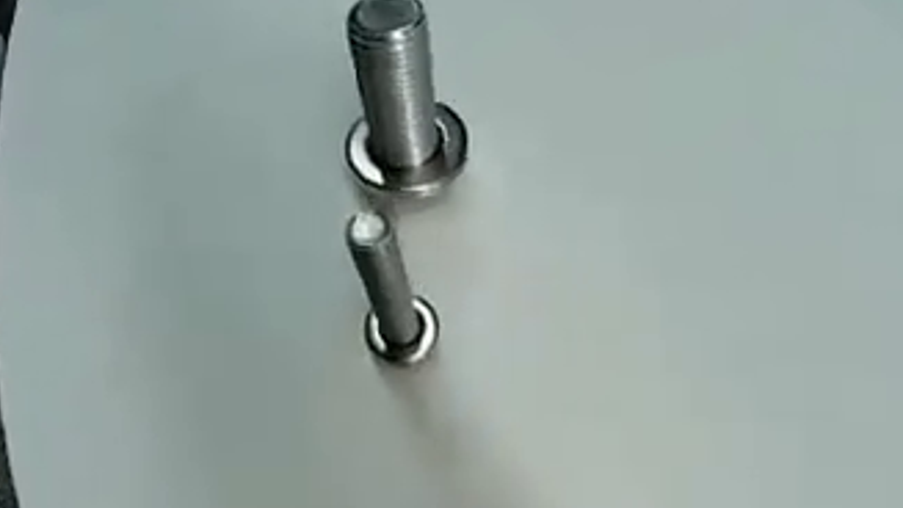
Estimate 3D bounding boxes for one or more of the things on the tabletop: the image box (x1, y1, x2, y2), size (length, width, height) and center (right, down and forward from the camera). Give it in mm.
- silver metal bolt: [345, 213, 439, 367]; [19, 10, 64]; [-14, 12, 135] mm

